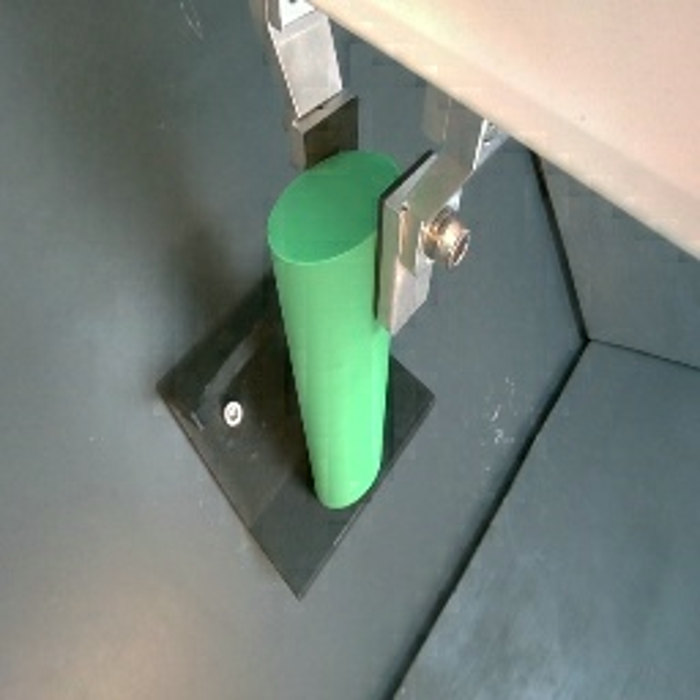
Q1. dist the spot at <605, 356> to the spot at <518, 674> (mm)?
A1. They're about 239mm apart.

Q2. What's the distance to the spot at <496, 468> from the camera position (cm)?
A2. Maybe 35.8cm.

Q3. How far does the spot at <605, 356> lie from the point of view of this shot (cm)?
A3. Roughly 40.9cm from the viewpoint.

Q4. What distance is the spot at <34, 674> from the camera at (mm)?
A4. That's 188mm.

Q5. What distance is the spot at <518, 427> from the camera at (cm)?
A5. That's 37.2cm.

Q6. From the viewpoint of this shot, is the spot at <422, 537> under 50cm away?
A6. yes

